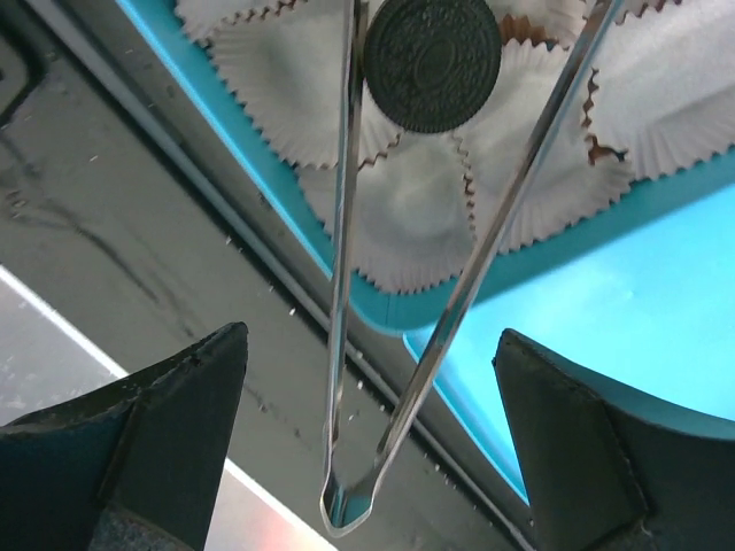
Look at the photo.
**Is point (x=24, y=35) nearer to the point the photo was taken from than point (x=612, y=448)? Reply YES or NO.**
NO

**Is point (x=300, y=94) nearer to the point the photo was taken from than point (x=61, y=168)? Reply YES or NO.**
YES

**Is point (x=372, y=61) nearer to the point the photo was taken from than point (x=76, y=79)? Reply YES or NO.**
YES

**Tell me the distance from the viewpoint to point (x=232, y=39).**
15.6 cm

